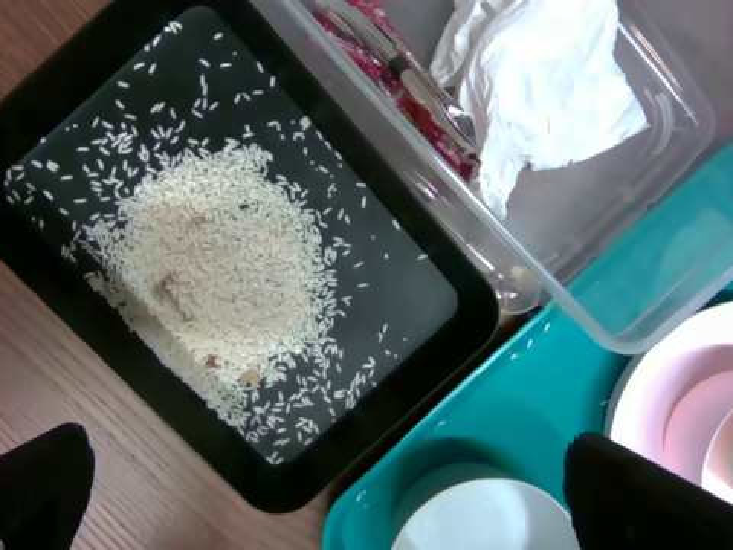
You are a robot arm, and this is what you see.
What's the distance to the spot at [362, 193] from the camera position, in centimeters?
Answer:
about 31.3 centimeters
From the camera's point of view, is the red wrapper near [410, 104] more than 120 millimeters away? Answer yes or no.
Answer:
yes
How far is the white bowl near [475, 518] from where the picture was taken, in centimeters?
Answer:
about 34.4 centimeters
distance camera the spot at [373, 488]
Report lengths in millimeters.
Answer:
about 334 millimeters
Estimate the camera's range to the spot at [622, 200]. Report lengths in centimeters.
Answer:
about 33.8 centimeters
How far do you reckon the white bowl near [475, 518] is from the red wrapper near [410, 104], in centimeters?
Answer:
about 27.5 centimeters
